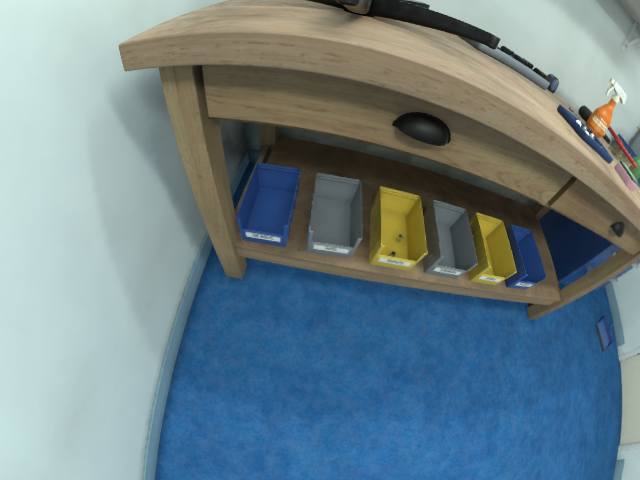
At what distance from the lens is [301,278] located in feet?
3.348

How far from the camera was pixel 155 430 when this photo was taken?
576 millimetres

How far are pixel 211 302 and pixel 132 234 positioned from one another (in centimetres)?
48.9

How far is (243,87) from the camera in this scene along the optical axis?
0.340 m

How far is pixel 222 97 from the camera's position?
35.6 cm

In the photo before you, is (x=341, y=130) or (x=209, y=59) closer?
(x=209, y=59)

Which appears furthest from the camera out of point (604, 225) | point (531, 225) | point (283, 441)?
point (531, 225)

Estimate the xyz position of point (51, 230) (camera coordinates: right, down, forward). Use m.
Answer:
(-0.429, -0.015, 0.249)

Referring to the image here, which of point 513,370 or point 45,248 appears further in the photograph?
point 513,370

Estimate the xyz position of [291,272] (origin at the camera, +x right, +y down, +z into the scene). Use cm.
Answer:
(-11.5, 13.1, 102.8)

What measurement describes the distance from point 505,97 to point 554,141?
117mm

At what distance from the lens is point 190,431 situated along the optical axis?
641mm

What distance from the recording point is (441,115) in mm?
333

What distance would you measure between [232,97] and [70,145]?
291 millimetres

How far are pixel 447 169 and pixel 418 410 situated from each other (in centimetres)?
112.4

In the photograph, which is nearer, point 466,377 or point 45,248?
point 45,248

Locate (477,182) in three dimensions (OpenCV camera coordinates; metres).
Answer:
(0.860, -0.314, 1.199)

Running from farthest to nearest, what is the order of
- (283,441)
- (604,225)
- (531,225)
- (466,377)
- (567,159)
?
1. (531,225)
2. (466,377)
3. (283,441)
4. (604,225)
5. (567,159)

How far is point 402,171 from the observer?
1.087 m

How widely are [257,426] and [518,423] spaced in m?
1.192

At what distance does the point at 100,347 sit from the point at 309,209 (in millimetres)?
761

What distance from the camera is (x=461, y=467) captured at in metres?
0.645

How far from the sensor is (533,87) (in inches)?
16.74
